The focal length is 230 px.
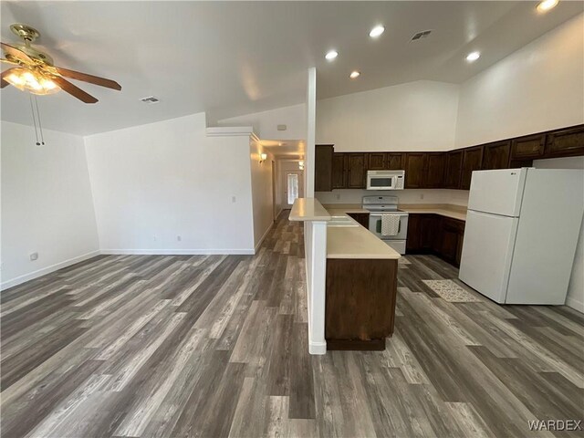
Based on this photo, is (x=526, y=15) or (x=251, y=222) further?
(x=251, y=222)

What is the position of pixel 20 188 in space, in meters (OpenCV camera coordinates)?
(-4.19, -0.47, 3.57)

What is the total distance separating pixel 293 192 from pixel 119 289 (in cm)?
857

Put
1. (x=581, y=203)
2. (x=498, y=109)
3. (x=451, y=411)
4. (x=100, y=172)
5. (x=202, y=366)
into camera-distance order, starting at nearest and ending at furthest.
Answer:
(x=451, y=411)
(x=202, y=366)
(x=581, y=203)
(x=498, y=109)
(x=100, y=172)

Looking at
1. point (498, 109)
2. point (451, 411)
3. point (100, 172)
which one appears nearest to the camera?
point (451, 411)

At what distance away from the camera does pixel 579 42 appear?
104 inches

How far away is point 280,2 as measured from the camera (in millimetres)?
1939

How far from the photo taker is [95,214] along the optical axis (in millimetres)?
4840

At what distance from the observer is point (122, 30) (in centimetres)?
201

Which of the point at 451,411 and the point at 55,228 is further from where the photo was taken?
the point at 55,228

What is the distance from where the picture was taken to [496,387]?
68.9 inches

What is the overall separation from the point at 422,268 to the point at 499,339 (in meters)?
1.86

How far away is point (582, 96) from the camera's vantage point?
104 inches

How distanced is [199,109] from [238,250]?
280 centimetres

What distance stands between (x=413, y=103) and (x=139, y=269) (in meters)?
6.29

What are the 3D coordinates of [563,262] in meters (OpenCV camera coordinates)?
(3.24, 0.52, 2.76)

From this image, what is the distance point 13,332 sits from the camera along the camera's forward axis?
2441 millimetres

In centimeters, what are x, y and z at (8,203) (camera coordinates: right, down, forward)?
(-420, -24, 343)

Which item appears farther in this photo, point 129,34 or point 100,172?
point 100,172

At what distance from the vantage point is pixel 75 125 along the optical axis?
155 inches

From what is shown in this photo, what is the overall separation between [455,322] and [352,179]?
3.16m

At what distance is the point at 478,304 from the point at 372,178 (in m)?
2.79

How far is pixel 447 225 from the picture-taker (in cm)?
434
